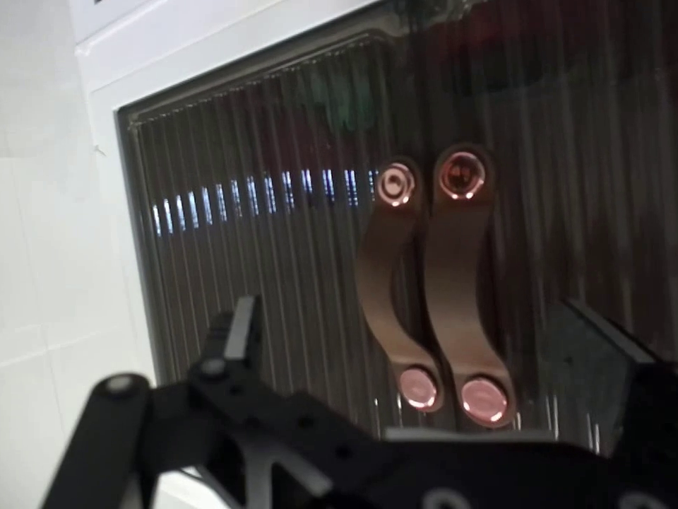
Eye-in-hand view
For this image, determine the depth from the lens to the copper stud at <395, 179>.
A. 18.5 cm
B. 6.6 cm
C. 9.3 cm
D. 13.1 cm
A. 18.5 cm

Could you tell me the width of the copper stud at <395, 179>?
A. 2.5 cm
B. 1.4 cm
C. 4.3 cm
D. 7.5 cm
B. 1.4 cm

